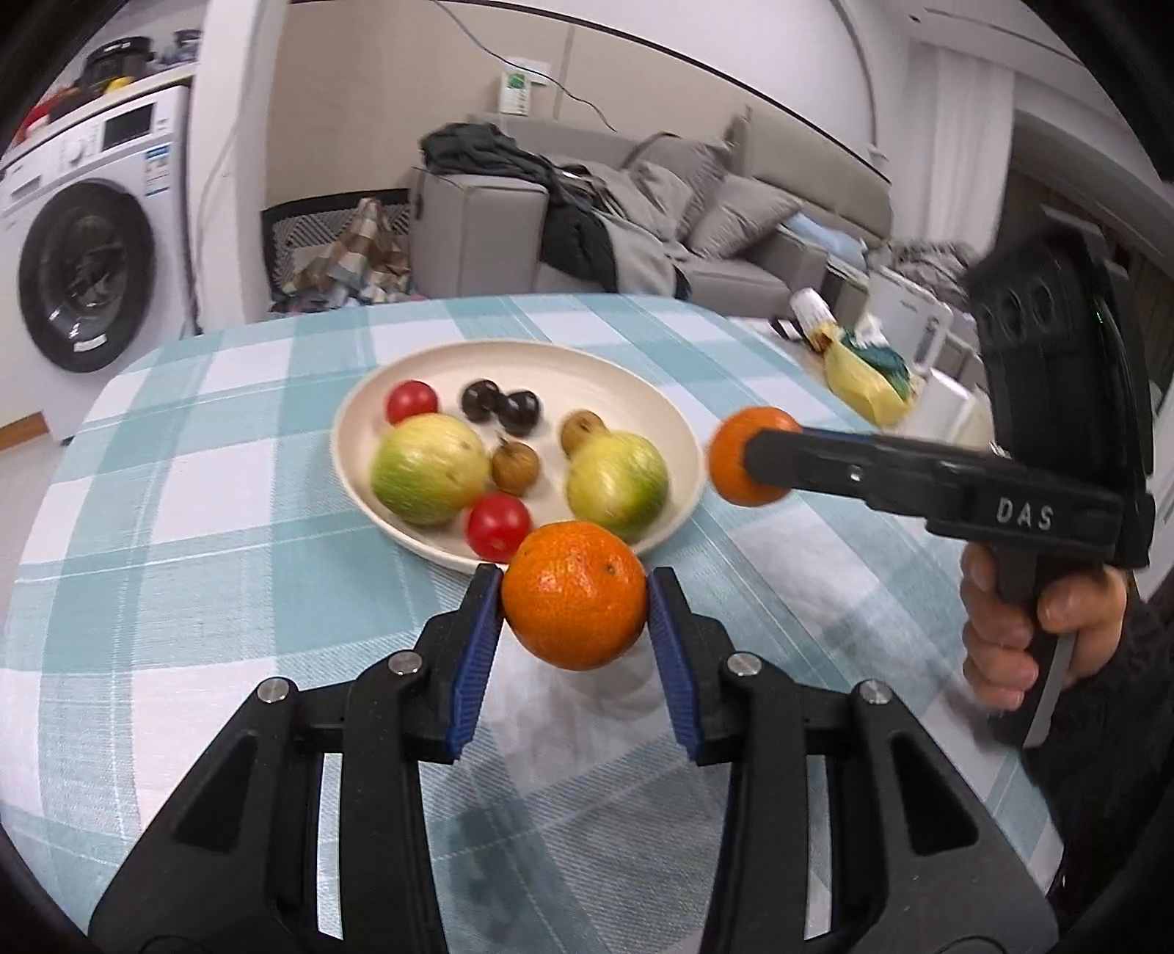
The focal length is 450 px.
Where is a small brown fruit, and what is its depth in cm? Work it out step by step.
Location: (580, 425)
Endpoints: (560, 442), (598, 416)
Span in pixels = √((598 − 560)² + (442 − 416)²) = 46 px
Physical span ≈ 2.5 cm
Depth = focal length × physical span / span in pixels = 450 × 2.5 / 46 = 24.5 cm
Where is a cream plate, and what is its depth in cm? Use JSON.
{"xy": [569, 379], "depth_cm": 30.6}
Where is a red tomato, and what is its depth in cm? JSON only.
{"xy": [409, 398], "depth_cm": 23.0}
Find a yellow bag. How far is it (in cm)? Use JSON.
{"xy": [853, 382], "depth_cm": 57.3}
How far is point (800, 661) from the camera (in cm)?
17.1
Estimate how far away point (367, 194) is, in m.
1.203
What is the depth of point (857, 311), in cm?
107.5
